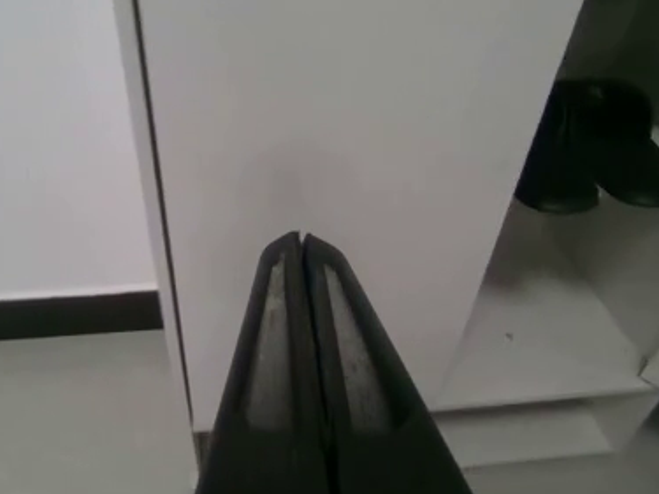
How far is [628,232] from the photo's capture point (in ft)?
2.470

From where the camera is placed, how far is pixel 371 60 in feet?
1.195

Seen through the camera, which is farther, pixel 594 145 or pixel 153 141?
pixel 594 145

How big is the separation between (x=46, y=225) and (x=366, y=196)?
512 millimetres

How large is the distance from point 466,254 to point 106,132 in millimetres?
449

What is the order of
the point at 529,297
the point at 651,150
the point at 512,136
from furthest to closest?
the point at 529,297 > the point at 651,150 > the point at 512,136

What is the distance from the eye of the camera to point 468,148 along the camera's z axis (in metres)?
0.425

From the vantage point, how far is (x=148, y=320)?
86.3cm

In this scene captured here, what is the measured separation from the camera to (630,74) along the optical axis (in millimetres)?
745

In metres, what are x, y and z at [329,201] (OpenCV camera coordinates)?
(-0.002, -0.033, 0.424)

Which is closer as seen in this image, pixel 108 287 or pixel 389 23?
pixel 389 23

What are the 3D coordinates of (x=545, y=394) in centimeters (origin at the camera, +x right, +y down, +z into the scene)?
(24.4, 17.0, 68.4)

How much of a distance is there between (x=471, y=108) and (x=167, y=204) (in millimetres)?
215

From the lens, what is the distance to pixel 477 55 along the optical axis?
38.0 centimetres

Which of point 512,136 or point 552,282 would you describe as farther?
point 552,282

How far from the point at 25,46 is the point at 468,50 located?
0.480 metres

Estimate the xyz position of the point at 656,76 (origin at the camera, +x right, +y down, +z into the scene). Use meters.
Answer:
(0.362, -0.190, 0.706)

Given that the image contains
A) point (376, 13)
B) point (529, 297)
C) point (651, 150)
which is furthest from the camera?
point (529, 297)

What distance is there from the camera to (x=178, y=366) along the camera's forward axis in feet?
1.614

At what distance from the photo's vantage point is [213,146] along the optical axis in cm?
37.0

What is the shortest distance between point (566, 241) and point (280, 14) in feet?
2.194

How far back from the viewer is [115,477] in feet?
2.298

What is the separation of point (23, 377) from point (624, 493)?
0.840 metres
